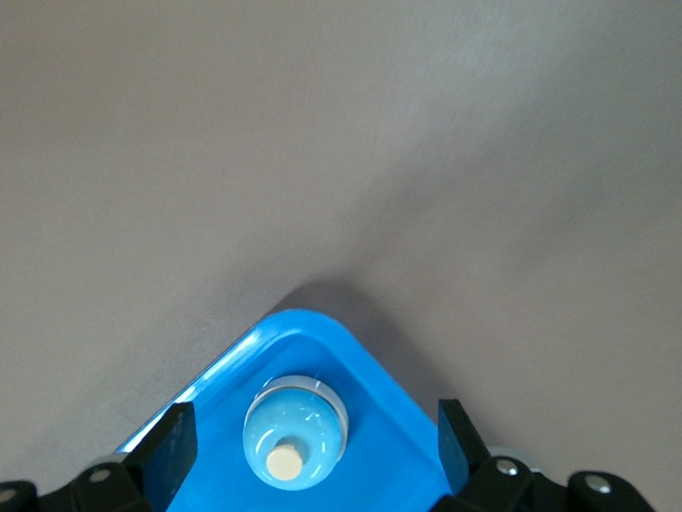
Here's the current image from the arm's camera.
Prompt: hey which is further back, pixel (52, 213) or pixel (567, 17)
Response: Pixel (52, 213)

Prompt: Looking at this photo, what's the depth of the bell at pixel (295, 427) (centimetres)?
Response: 23.1 centimeters

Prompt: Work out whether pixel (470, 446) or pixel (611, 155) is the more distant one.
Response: Pixel (611, 155)

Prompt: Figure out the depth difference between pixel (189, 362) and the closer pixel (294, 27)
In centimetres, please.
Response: 3.5 centimeters

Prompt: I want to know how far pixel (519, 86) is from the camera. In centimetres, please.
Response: 22.8 centimeters

